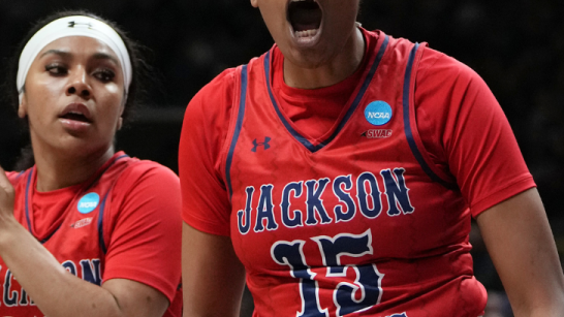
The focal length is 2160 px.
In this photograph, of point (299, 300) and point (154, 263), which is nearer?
point (299, 300)

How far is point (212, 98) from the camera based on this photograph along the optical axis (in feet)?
16.9

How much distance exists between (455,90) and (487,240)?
0.34m

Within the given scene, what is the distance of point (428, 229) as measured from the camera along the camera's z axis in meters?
4.61

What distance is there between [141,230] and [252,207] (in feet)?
3.27

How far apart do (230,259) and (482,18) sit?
83.5 ft

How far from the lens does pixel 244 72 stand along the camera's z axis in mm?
5235

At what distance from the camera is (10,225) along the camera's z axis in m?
5.31

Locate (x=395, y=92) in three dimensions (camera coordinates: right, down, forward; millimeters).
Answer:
(253, -148, 4834)

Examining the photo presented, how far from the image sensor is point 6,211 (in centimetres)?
536

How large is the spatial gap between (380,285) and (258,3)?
2.53 feet

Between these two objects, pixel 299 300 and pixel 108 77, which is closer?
pixel 299 300

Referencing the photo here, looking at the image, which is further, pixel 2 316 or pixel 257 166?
pixel 2 316

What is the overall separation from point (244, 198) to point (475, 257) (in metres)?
16.9

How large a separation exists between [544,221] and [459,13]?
85.8 ft

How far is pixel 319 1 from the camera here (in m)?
4.72

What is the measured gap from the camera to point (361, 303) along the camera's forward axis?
15.0 feet

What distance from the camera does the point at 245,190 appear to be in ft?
16.0

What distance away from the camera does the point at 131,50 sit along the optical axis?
6.56 m

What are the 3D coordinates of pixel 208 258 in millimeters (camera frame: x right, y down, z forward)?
(-176, 239, 5160)

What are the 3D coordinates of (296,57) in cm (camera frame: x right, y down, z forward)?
(3, -23, 484)
